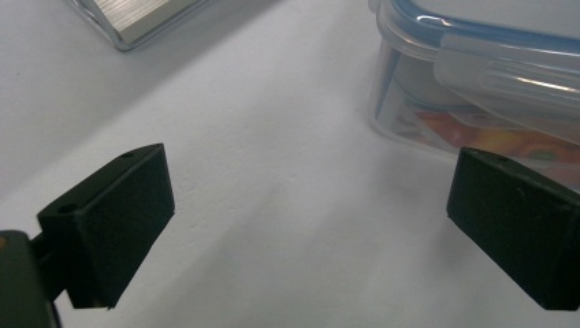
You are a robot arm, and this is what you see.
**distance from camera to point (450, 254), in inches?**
Looks like 4.6 in.

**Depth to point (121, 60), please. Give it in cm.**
Around 18.5 cm.

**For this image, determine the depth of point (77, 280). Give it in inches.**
Somewhere near 2.4 in.

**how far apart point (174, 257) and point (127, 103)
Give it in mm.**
That's roughly 96 mm.

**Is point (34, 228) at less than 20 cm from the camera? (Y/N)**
Y.

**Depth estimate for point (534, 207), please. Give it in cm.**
Maybe 6.7 cm.

